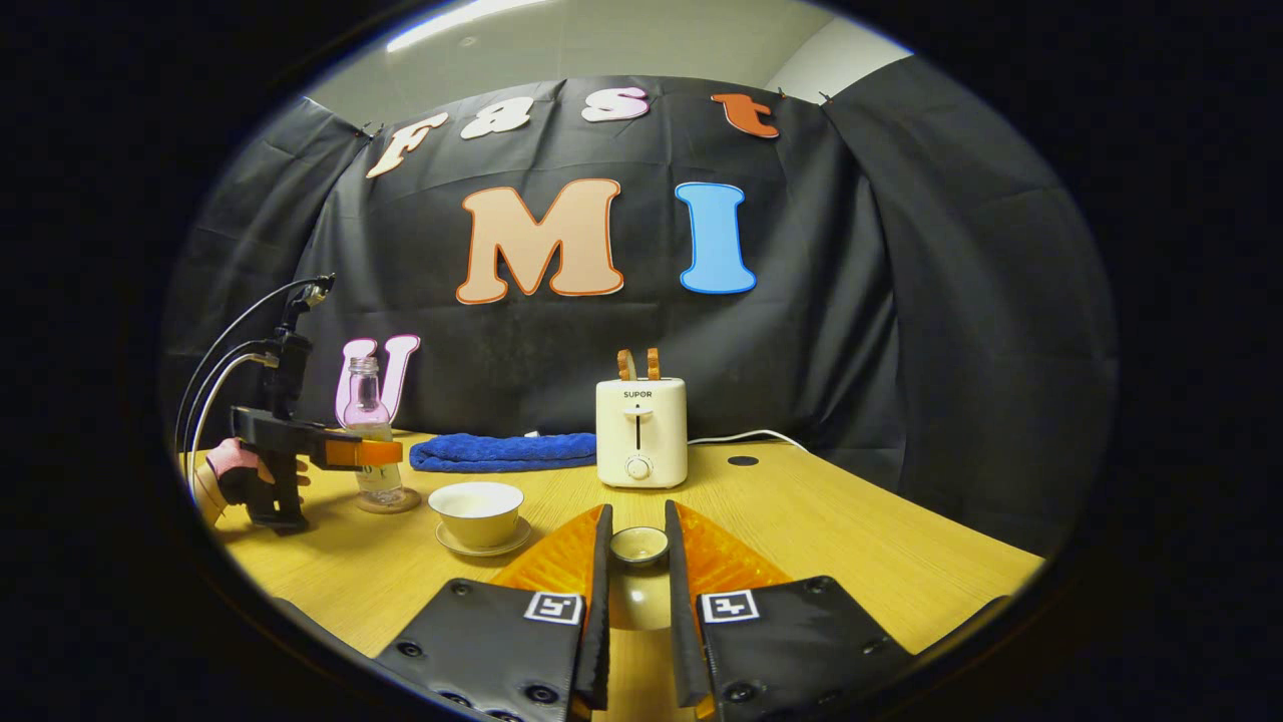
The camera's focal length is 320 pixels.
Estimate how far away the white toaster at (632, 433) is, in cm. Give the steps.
Real size ~ 12.5 cm
Endpoints: (597, 434), (686, 432)
Size in the image = sqrt((686 - 597)**2 + (434 - 432)**2) = 89 px
Distance from the camera = focal length * real size / size in the image = 320 * 12.5 / 89 = 44.9 cm
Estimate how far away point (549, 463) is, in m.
0.52
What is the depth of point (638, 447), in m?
0.42
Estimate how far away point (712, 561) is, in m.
0.09
